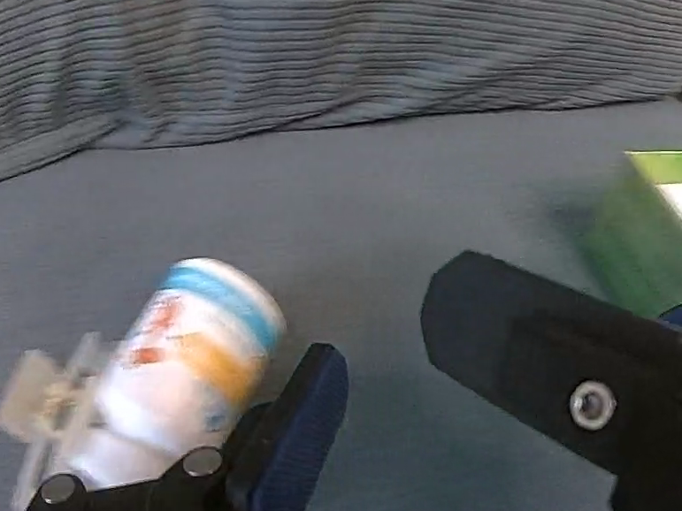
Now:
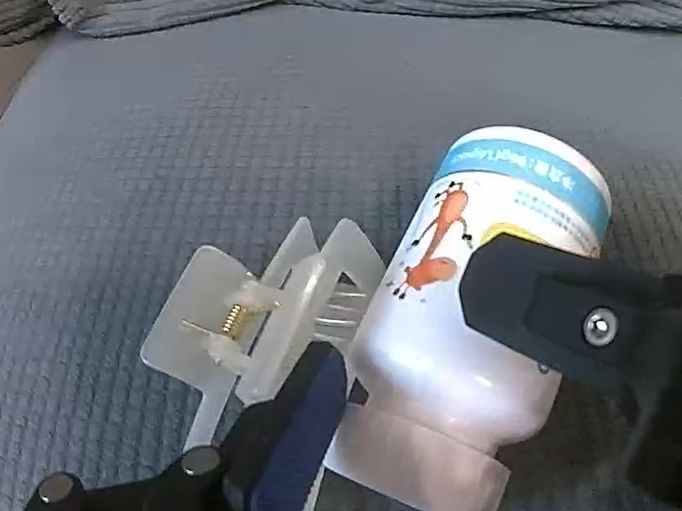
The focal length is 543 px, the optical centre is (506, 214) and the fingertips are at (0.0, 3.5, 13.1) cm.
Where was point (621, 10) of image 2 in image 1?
[349, 110]
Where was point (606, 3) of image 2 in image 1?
[334, 108]
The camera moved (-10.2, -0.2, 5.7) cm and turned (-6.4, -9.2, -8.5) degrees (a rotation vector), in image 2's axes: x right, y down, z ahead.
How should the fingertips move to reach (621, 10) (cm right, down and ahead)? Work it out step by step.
In image 1: (349, 110)
Lens distortion: too large to triangulate
Estimated depth ≈ 29.0 cm
Right of the camera ≈ 6.6 cm
Down from the camera ≈ -11.7 cm
Offset = (right, down, depth) − fingertips = (6.6, -11.7, 29.0) − (0.0, 3.5, 13.1) = (6.6, -15.2, 15.9) cm
Between the fingers? no
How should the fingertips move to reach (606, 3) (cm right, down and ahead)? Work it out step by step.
In image 1: (334, 108)
Lens distortion: too large to triangulate
Estimated depth ≈ 28.6 cm
Right of the camera ≈ 5.6 cm
Down from the camera ≈ -11.9 cm
Offset = (right, down, depth) − fingertips = (5.6, -11.9, 28.6) − (0.0, 3.5, 13.1) = (5.6, -15.4, 15.5) cm
Between the fingers? no
